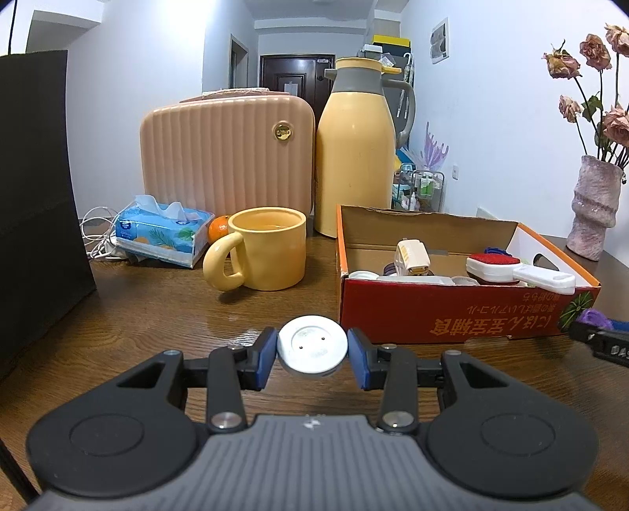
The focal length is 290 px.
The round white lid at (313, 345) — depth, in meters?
0.140
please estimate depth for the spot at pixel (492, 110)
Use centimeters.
119.6
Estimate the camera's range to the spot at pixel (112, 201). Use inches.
102.6
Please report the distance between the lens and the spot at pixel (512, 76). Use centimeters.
94.0
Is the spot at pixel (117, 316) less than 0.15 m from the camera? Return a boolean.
False
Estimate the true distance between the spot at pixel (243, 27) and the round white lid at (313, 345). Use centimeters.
431.0
